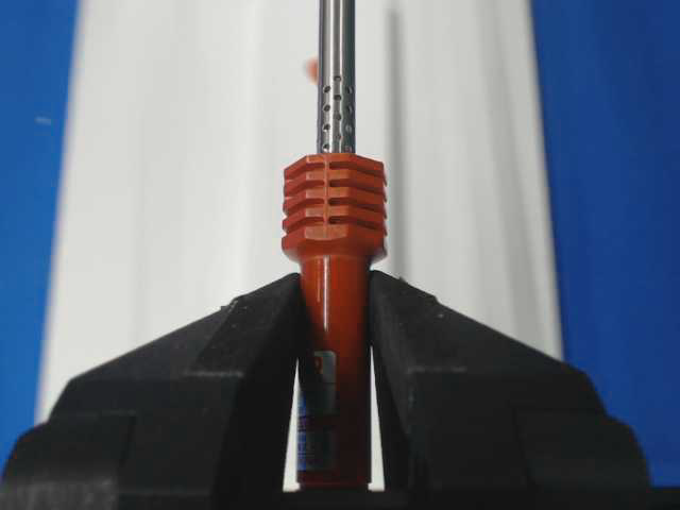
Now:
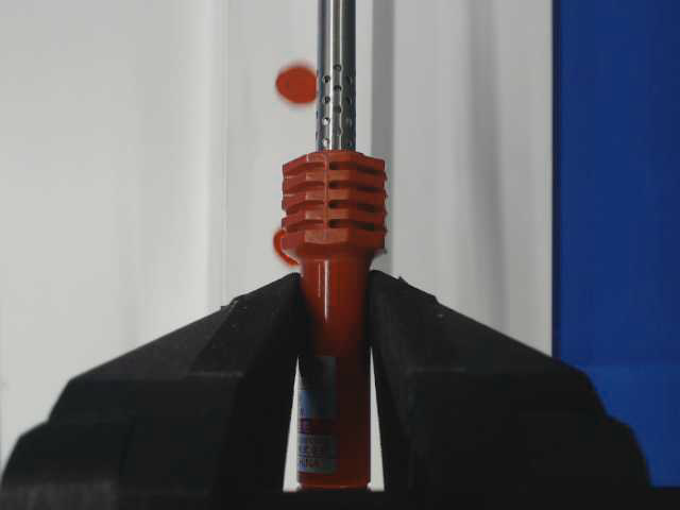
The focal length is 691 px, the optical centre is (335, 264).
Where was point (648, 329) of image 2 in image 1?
[677, 425]
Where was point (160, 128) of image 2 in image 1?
[216, 235]
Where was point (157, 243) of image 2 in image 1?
hidden
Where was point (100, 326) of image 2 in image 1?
hidden
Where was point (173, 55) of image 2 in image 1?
[229, 176]
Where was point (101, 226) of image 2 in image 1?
[158, 321]
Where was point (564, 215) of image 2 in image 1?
[584, 315]
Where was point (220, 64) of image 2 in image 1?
[270, 183]
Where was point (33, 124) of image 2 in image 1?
[104, 231]
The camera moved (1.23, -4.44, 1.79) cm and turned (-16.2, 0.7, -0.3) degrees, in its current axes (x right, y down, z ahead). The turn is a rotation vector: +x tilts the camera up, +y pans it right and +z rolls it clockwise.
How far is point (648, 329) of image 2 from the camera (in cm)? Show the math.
In image 1: (677, 425)
Lens distortion: small
Corrected for the turn = (677, 425) rotated by (16.2, -0.7, 0.3) degrees = (658, 228)
Disparity in y = 228 - 329 = -101 px
Pixels from centre = 228 - 264 = -36 px
Depth = (focal length * move down - pixels from centre * move ahead) / disparity = (691 * (-4.44) - (-36) * 1.79) / (-101) = (-3068.04 - (-64.44)) / (-101) = -3003.6 / (-101) = 29.7 cm
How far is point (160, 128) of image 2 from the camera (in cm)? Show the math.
In image 1: (216, 235)
Lens distortion: small
Corrected for the turn = (216, 235) rotated by (16.2, -0.7, 0.3) degrees = (201, 30)
Disparity in y = 30 - 128 = -98 px
Pixels from centre = 30 - 264 = -234 px
Depth = (focal length * move down - pixels from centre * move ahead) / disparity = (691 * (-4.44) - (-234) * 1.79) / (-98) = (-3068.04 - (-418.86)) / (-98) = -2649.18 / (-98) = 27.0 cm
